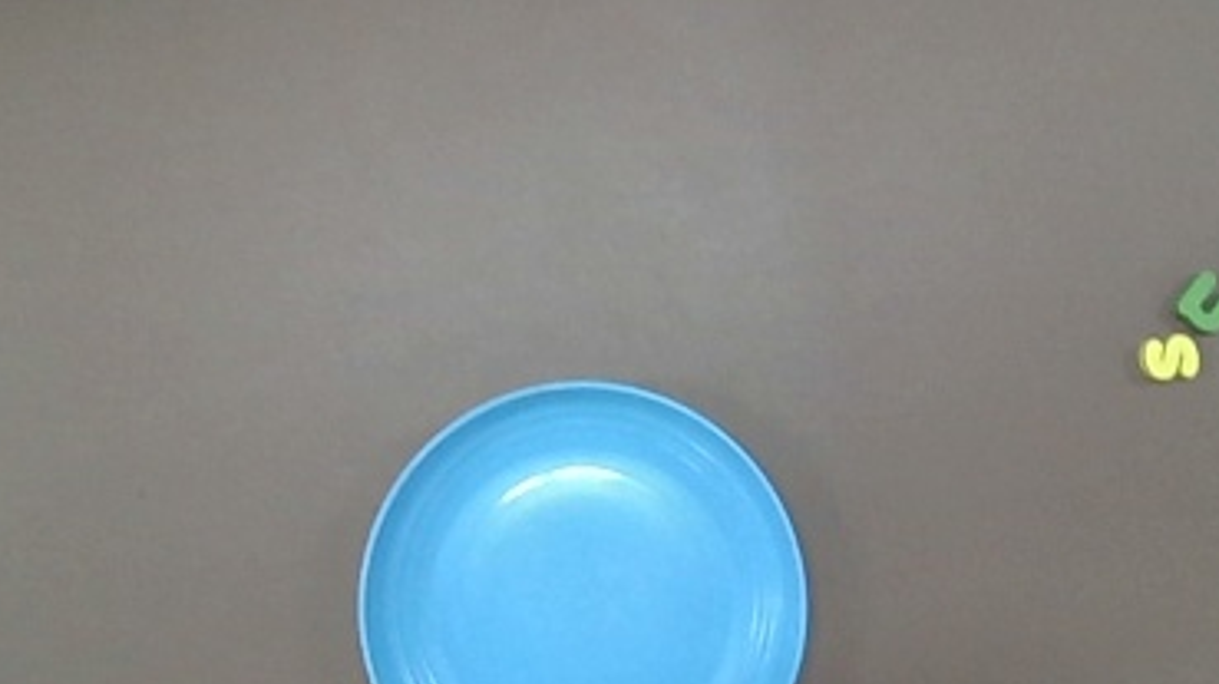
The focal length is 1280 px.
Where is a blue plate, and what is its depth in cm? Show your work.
Location: (586, 593)
Edge pixels: (361, 609), (804, 609)
Size in pixels = 804 - 361 = 443 px
Real size ≈ 19.6 cm
Distance = focal length * real size / size in pixels = 1280 * 19.6 / 443 = 56.6 cm
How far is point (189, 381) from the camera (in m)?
0.599
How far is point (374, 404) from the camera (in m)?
0.597
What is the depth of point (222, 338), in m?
0.601
